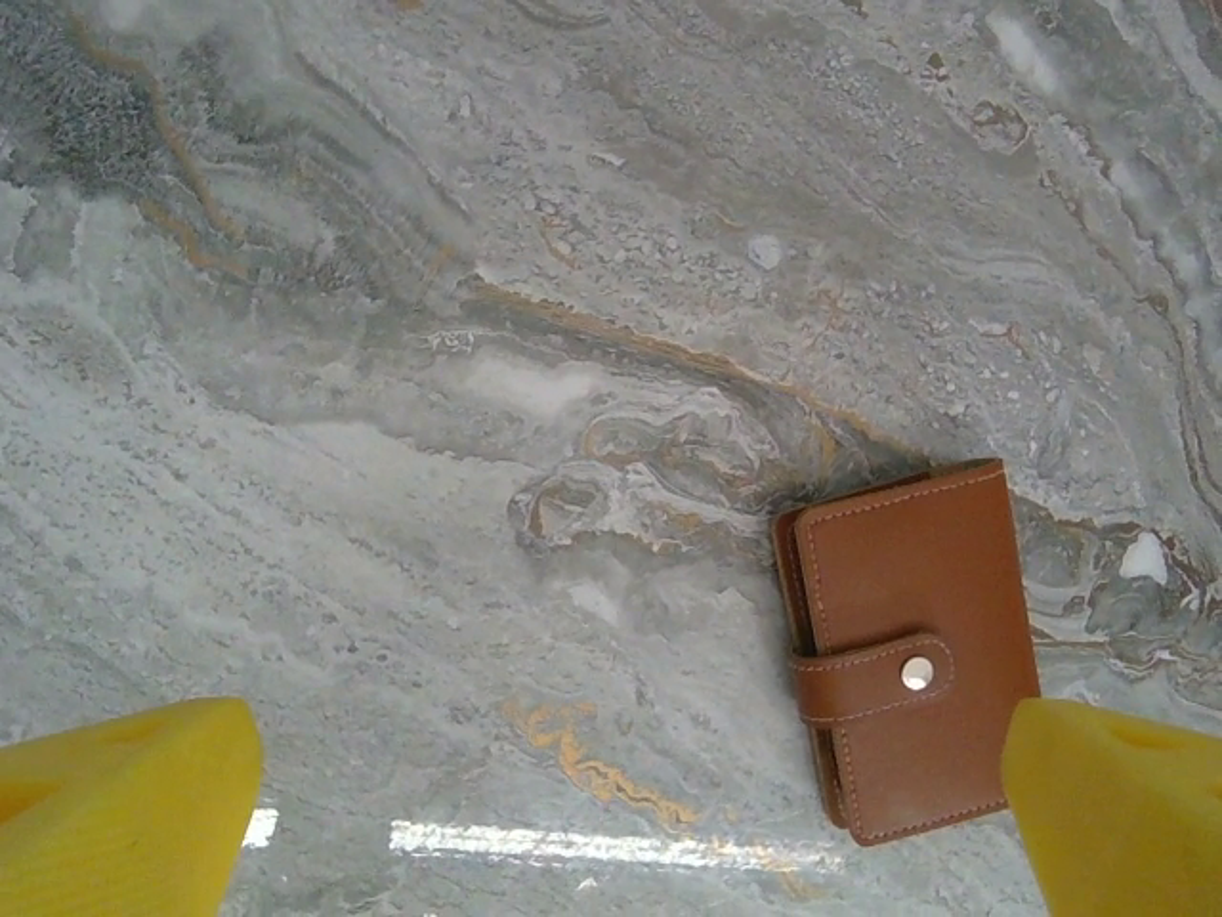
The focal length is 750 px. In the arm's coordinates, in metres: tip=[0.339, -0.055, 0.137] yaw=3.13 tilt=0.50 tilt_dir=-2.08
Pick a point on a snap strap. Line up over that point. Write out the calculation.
Snap strap: pixel (913, 669)
Going straight down, the gripper lands at: (522, 578)
Offset right in the image ≈ 0.109 m
Offset up in the image ≈ -0.027 m
Image right, in the arm's axes = (cos(yaw), sin(yaw)) = (cos(3.13), sin(3.13)) = (-1.000, 0.012)
Image up, in the arm's axes = (-sin(yaw), cos(yaw)) = (-0.012, -1.000)
Move = offset right × image right + offset up × image up = 0.109 × (-1.000, 0.012) + (-0.027) × (-0.012, -1.000) = (-0.109, 0.028) m
Goal = tip + move = (0.339, -0.055) + (-0.109, 0.028) = (0.230, -0.027) m
Length of the move = √((-0.109)² + 0.028²) = 0.113 m
Lined up before the move (within 0.02 m)? 0.113 ≥ 0.02, so no
